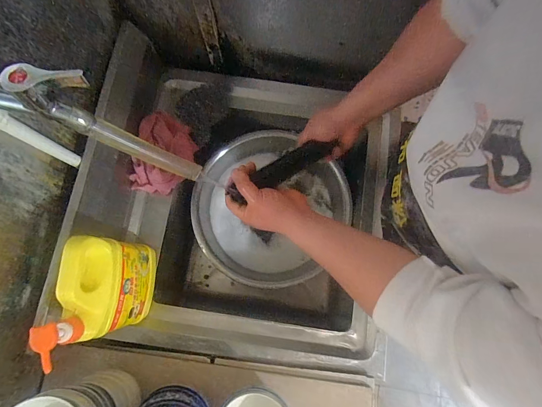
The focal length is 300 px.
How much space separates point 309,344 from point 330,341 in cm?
4.2

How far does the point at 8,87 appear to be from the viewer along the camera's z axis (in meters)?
0.258

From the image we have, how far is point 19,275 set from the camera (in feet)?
1.544

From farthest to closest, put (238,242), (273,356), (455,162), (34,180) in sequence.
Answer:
(238,242)
(273,356)
(34,180)
(455,162)

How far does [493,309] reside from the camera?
24.8 cm

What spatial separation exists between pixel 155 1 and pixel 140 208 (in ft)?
1.328

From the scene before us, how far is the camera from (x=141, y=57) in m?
0.634

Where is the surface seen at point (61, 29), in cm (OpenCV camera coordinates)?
(-32.9, -27.4, 47.6)

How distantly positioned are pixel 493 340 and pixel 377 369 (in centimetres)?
40.1

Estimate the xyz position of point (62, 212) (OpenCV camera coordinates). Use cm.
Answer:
(-37.1, 1.6, 53.9)

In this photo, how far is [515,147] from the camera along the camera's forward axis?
24.9 cm

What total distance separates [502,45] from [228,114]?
523 millimetres

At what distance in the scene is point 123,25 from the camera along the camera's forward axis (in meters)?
0.595

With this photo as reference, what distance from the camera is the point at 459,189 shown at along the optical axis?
275 mm

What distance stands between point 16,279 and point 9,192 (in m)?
0.138

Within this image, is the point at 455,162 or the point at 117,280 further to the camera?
the point at 117,280

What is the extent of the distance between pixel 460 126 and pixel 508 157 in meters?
0.092

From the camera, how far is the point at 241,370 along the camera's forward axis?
0.567 meters

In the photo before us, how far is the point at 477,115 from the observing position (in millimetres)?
315

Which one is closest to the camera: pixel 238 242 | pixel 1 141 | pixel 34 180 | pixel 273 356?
pixel 1 141

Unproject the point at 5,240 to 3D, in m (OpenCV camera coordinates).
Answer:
(-0.380, 0.052, 0.434)

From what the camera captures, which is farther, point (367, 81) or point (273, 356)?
point (273, 356)

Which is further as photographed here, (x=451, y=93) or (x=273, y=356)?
(x=273, y=356)
